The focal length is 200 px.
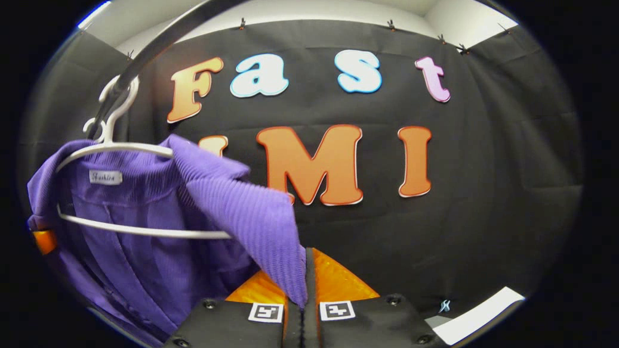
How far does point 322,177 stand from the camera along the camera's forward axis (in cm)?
65.9

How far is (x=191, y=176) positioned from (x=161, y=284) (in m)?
0.170

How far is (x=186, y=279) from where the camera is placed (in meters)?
0.137

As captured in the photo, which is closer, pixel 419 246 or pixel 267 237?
pixel 267 237

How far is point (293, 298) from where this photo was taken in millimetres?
72

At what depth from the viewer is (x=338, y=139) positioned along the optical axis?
64.8 cm

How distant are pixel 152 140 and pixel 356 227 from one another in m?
1.026

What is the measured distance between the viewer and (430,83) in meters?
0.630

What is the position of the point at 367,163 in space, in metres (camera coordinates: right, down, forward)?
(0.206, -0.041, 0.656)

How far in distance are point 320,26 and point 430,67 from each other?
560mm

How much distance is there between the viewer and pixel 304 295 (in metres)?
0.075

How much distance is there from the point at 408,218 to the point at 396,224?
5.7 cm

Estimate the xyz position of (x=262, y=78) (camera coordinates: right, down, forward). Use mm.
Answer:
(-182, -430, 651)

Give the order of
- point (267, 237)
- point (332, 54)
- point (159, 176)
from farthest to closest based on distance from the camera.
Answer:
point (332, 54), point (159, 176), point (267, 237)

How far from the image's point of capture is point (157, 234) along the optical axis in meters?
0.127

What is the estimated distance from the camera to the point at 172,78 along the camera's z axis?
25.14 inches

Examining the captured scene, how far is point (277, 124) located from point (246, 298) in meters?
0.645

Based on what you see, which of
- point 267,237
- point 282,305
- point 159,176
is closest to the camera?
point 282,305

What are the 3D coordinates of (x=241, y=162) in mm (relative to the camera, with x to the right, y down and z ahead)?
(-245, -44, 656)

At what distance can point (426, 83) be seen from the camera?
63.3 centimetres

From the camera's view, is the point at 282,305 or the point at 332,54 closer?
the point at 282,305

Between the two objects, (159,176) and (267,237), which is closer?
(267,237)

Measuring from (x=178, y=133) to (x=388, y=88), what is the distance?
0.892 m
